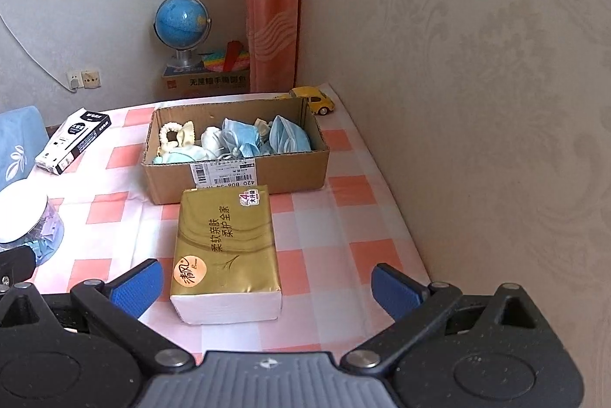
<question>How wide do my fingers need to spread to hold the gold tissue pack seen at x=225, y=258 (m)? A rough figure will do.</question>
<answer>I'd estimate 0.10 metres.</answer>
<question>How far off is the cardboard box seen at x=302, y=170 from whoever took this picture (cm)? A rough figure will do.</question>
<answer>Roughly 41 centimetres.</answer>
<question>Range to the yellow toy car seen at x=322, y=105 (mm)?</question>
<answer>Around 571 millimetres.</answer>
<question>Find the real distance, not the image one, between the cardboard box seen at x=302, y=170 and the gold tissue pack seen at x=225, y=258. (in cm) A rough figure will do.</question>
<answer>I'd say 17 centimetres.</answer>
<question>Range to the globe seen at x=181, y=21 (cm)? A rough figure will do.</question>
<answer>About 103 centimetres from the camera.</answer>
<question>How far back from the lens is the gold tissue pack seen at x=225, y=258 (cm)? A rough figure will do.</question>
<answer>Looks like 29 centimetres.</answer>
